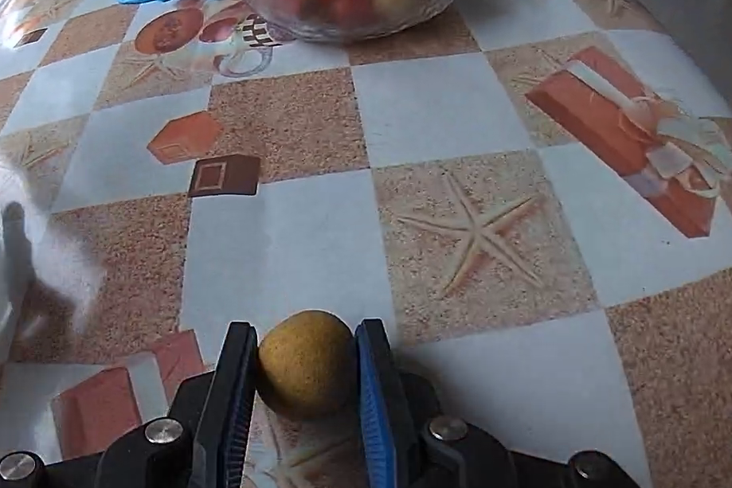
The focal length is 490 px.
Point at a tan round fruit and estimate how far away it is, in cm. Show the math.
Pixel: (307, 362)
Edge pixels: (306, 310), (306, 419)
Size in pixels = 419 - 310 = 109 px
Physical size ≈ 2.6 cm
Distance from the camera = focal length × physical size / size in pixels = 490 × 2.6 / 109 = 11.7 cm
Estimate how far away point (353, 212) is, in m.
0.160
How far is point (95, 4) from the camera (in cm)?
32.1
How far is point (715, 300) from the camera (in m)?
0.109
